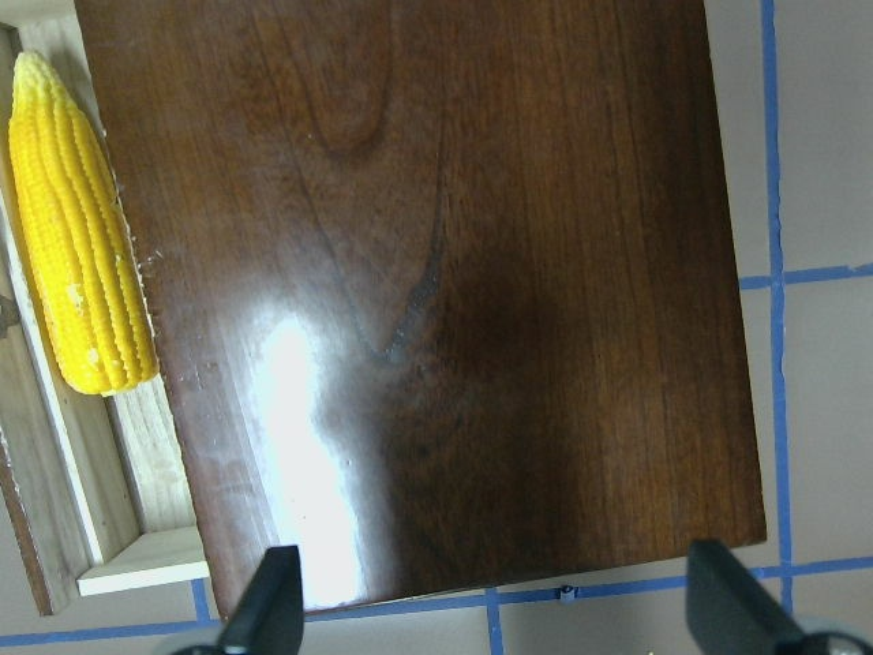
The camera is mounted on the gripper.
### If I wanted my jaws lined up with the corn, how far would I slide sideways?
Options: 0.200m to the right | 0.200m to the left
0.200m to the left

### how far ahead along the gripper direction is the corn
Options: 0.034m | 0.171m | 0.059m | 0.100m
0.171m

